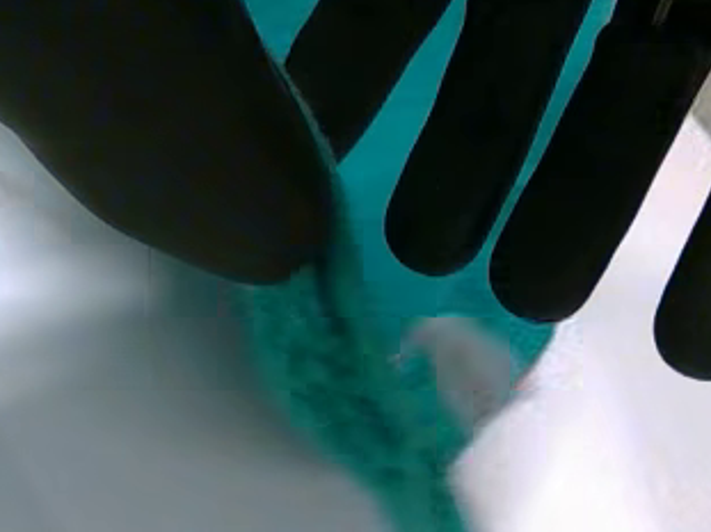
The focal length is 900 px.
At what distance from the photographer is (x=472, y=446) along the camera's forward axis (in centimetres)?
23.4

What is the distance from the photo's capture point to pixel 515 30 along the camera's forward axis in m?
0.131

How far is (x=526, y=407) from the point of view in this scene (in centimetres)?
25.9

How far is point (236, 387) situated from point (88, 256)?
0.137 ft

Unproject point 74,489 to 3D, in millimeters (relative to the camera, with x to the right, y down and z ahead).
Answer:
(-49, 39, 159)

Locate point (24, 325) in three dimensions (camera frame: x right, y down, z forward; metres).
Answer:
(-0.063, 0.012, 0.176)

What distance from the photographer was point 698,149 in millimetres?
559

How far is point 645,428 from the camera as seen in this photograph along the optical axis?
294 mm

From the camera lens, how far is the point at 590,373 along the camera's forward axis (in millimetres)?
293

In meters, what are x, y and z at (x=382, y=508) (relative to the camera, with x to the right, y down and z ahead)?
(0.006, 0.055, 0.200)

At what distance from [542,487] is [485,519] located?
0.092 ft

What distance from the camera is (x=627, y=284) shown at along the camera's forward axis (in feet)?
1.169

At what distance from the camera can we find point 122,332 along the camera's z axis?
18.9cm

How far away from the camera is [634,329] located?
0.335 meters
